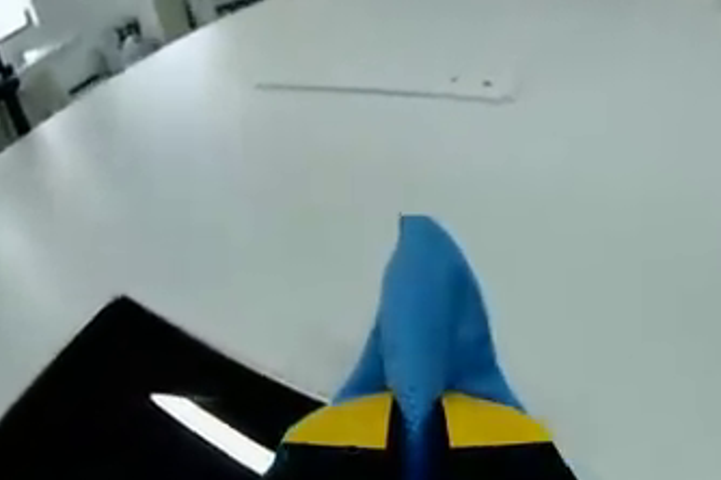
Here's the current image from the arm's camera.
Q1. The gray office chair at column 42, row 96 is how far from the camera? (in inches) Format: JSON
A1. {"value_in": 62.5}

